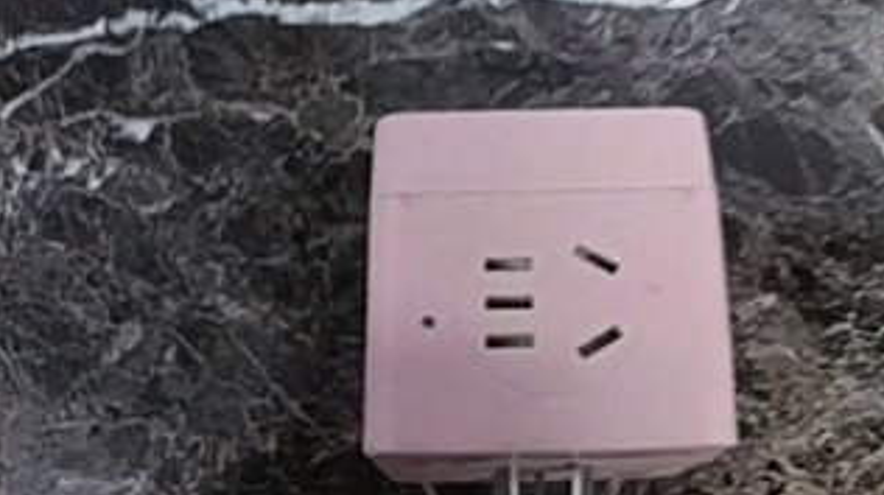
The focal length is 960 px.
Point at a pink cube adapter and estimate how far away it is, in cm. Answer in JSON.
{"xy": [546, 286], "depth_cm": 15.0}
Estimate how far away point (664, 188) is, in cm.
15.4
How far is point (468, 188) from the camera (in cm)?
15.8
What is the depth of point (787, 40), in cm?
22.7
